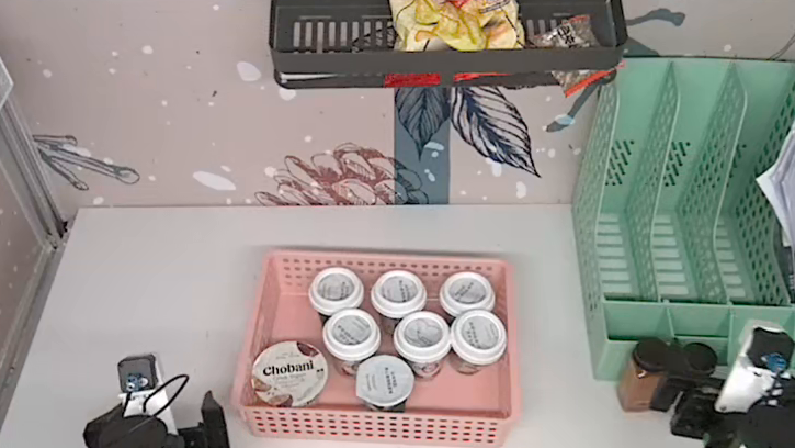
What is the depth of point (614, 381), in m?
1.059
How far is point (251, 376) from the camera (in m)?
0.984
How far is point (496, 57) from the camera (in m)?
0.895
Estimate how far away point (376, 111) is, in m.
1.158
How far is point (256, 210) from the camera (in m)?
1.259
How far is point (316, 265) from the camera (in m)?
1.093
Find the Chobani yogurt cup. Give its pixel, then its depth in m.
(290, 373), 0.993 m
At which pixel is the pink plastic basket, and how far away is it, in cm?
(349, 346), 99.7 cm
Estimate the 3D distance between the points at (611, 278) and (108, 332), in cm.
72.4
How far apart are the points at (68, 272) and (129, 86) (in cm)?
29.7
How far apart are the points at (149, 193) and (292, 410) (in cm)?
48.9
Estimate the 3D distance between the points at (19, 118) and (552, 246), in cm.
79.2
